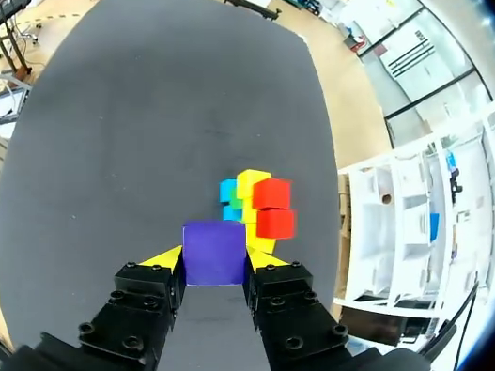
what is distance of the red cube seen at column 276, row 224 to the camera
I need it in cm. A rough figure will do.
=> 18cm
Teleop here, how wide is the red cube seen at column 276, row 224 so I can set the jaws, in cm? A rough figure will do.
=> 3cm
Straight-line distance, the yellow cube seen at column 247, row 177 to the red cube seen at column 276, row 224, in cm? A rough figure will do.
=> 7cm
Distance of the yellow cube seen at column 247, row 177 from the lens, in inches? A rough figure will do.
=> 9in
